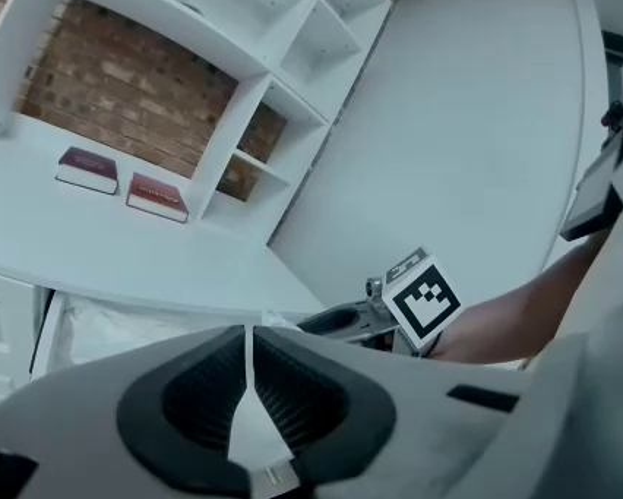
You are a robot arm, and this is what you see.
The depth of pixel (448,215) is 78.7 cm.
The distance from pixel (448,215) to pixel (309,246) is 62.1 cm.
The actual distance between pixel (271,262) and pixel (334,310) is close to 41.4 cm.
The camera's distance to pixel (348,321) is greater than its distance to pixel (423,341) by 8.7 cm.
In this photo, of pixel (334,310) and pixel (309,246), the one closer to the camera is pixel (334,310).
The range from the camera to pixel (271,262) is 68.9 cm.
